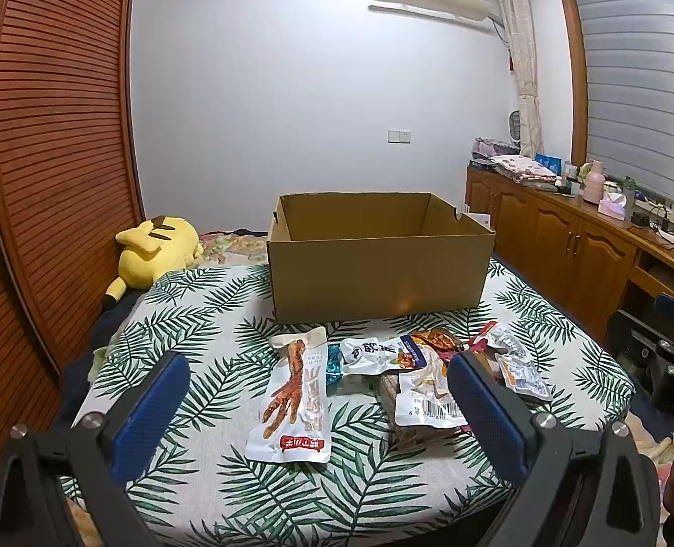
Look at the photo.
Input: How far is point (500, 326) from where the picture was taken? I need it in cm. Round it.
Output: about 39 centimeters
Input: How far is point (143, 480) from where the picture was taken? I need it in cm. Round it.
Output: about 19 centimeters
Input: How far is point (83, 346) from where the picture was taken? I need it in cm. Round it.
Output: about 66 centimeters
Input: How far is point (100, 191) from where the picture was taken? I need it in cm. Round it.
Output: about 78 centimeters
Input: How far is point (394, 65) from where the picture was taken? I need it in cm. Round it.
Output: about 180 centimeters
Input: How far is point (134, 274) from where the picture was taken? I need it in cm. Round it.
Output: about 86 centimeters
